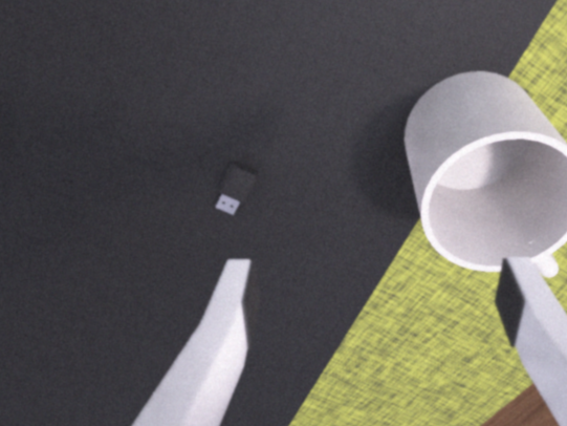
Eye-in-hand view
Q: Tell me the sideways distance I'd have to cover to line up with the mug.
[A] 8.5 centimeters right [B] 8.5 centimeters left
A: [A] 8.5 centimeters right
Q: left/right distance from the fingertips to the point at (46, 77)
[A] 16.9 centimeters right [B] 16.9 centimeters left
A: [B] 16.9 centimeters left
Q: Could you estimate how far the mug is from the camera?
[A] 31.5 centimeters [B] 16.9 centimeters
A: [A] 31.5 centimeters
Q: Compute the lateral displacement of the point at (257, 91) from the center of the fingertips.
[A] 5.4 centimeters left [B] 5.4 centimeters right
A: [A] 5.4 centimeters left
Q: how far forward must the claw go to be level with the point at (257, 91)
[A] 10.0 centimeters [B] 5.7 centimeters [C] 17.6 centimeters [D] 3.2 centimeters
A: [C] 17.6 centimeters
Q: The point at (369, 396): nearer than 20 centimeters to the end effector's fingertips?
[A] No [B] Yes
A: [A] No
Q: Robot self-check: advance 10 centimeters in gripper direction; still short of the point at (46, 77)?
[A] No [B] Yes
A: [B] Yes
